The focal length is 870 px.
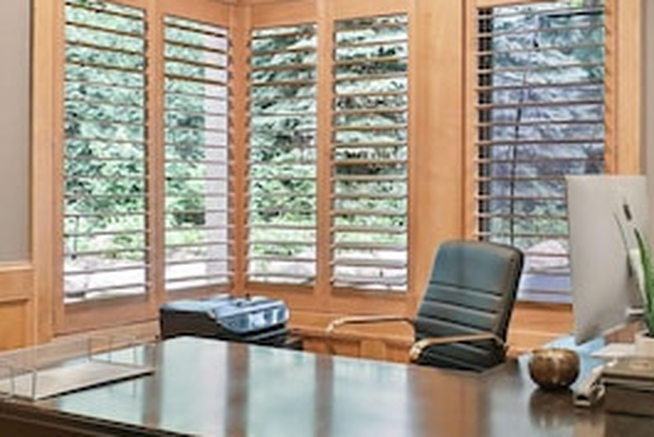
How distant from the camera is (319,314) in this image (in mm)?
4383

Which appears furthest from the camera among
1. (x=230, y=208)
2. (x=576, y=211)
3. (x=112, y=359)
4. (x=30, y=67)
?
(x=230, y=208)

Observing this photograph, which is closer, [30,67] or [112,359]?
[112,359]

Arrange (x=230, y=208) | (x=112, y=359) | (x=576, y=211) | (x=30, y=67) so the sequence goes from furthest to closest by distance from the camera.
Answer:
(x=230, y=208) → (x=30, y=67) → (x=112, y=359) → (x=576, y=211)

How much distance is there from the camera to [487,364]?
3.31 m

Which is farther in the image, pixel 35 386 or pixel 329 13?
pixel 329 13

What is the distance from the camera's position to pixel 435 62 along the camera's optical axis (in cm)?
396

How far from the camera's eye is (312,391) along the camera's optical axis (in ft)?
7.16

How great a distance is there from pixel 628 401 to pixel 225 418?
876 millimetres

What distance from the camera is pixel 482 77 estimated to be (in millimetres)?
3855

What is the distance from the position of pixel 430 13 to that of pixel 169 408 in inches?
97.3

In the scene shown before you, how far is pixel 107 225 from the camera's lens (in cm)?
411

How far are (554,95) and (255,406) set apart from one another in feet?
7.06

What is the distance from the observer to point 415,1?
403cm

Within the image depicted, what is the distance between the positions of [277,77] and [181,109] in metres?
0.50

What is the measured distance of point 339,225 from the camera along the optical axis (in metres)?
4.31

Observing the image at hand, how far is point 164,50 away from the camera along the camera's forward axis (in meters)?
4.33

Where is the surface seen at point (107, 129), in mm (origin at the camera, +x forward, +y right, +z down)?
(4082, -937, -394)

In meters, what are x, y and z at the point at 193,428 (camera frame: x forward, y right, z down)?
(1.91, -0.27, 0.44)

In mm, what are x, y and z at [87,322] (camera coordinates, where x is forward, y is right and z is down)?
(4079, -1011, 449)

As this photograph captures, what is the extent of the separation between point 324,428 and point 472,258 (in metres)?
1.64

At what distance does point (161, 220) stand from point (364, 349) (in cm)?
113

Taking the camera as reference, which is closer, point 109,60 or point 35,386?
point 35,386
